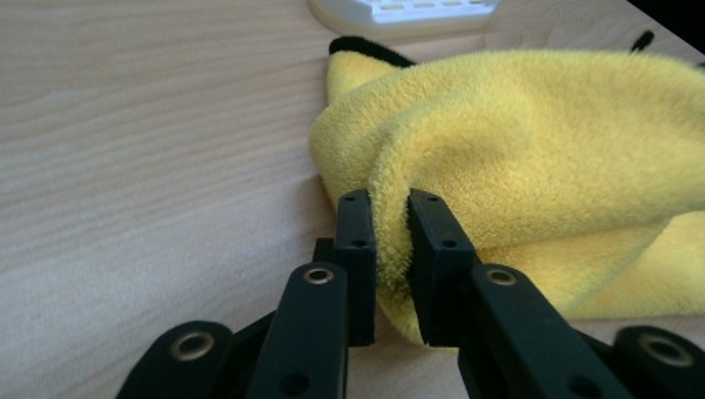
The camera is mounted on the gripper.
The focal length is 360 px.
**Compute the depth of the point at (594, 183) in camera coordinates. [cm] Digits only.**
12.3

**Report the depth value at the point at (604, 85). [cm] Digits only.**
12.9

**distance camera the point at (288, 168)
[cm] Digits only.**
16.8

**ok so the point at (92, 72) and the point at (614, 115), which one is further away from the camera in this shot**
point at (92, 72)

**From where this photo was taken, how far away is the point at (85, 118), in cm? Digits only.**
15.3

